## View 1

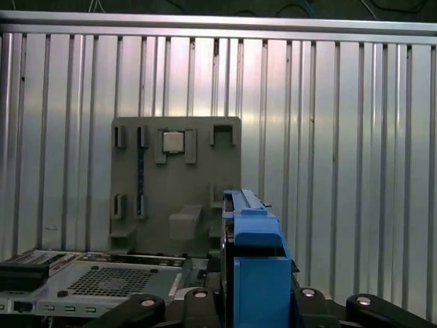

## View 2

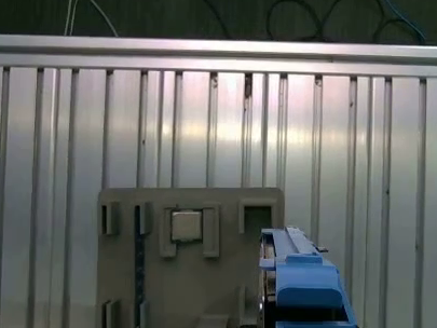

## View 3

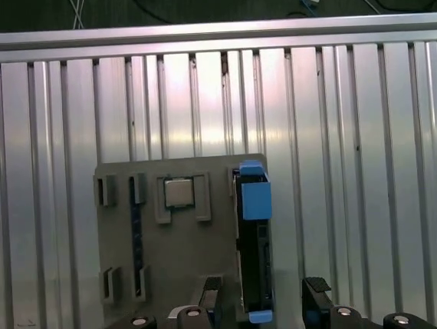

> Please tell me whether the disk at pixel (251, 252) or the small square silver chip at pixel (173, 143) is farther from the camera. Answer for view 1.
The small square silver chip
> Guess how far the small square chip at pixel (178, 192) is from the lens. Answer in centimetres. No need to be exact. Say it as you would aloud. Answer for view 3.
Thirty-six centimetres
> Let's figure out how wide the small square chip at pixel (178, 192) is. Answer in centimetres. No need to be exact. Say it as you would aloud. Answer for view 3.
Three centimetres
